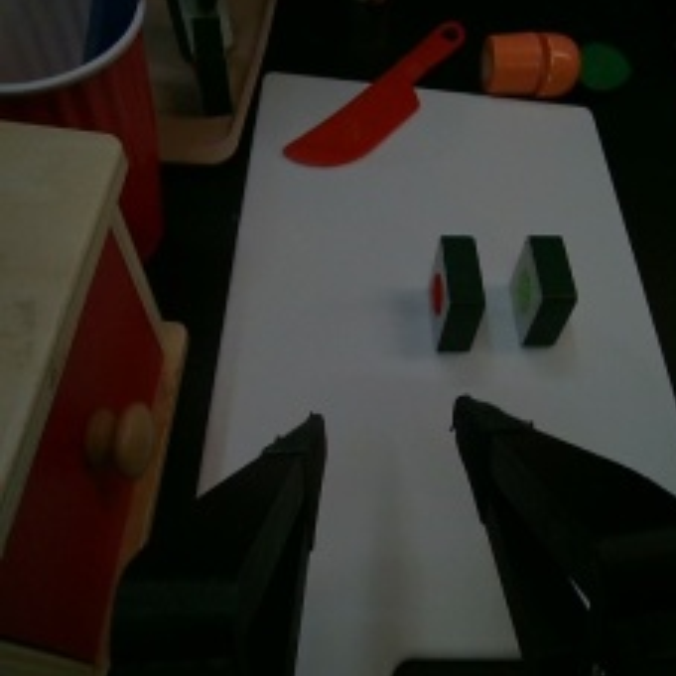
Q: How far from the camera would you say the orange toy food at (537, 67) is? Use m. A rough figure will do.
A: 0.35 m
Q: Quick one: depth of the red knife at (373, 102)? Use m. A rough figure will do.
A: 0.34 m
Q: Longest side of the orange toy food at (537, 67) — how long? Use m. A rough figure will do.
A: 0.07 m
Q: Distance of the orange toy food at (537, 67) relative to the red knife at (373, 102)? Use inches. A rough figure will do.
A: 5 in
